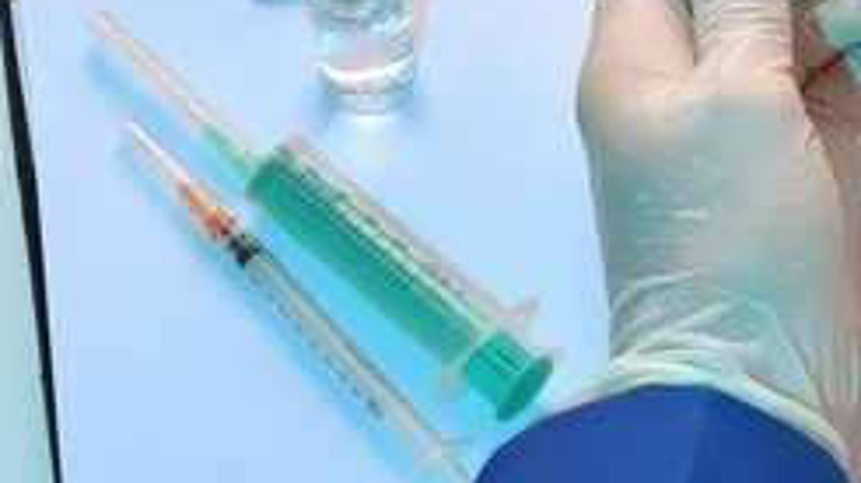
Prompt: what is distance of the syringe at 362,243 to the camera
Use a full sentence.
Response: By my estimate, the syringe at 362,243 is 85.8 cm from the camera.

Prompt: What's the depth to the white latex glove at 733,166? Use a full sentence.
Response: Looking through the camera, the white latex glove at 733,166 is about 85.7 cm away.

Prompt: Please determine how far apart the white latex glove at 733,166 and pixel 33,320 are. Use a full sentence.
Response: Pixel 33,320 lies at a distance from the white latex glove at 733,166 of about 17.1 cm.

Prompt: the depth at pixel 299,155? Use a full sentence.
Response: Measured from the camera, pixel 299,155 is 87.5 cm away.

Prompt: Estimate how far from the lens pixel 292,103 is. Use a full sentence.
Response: Pixel 292,103 is at a depth of 88.9 cm.

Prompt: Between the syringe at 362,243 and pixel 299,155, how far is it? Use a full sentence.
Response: Between pixel 299,155 and the syringe at 362,243, the distance is 3.1 cm.

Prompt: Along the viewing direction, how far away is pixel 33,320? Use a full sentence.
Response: Looking through the camera, pixel 33,320 is about 86.0 cm away.

